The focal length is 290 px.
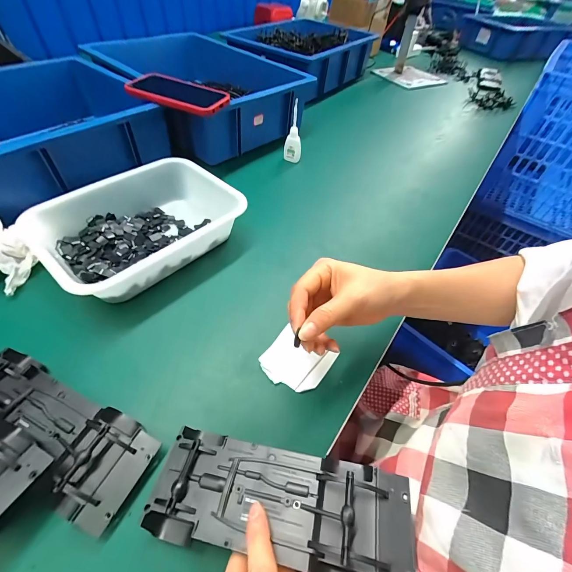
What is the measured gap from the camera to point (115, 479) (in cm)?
23.9

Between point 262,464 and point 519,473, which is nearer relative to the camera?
point 519,473

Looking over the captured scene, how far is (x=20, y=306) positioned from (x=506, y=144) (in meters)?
1.403

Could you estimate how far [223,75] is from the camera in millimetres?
879

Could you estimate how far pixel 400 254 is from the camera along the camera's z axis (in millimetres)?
1607

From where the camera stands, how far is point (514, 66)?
1308mm

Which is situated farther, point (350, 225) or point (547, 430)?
point (350, 225)

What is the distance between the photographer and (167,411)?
0.940 feet

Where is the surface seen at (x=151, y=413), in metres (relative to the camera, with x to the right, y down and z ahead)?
(-0.132, 0.125, 0.284)

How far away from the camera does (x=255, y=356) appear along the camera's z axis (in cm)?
33.1

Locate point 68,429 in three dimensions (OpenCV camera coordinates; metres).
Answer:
(-0.192, 0.126, 0.255)

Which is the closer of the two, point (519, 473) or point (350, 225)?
point (519, 473)

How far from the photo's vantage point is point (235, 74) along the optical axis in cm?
84.5

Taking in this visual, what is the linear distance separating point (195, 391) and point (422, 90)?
124.5cm

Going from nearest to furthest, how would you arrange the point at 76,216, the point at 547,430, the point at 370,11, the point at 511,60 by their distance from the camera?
1. the point at 547,430
2. the point at 76,216
3. the point at 370,11
4. the point at 511,60

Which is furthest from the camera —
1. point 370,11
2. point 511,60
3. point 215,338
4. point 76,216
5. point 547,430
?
point 511,60

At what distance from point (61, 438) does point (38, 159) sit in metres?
0.365

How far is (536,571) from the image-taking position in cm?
15.5

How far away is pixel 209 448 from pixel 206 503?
0.038 meters

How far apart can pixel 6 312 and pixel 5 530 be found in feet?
0.737

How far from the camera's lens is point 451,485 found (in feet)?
0.737

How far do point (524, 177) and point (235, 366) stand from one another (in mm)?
1311

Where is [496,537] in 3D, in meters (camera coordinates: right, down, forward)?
(0.133, 0.159, 0.182)
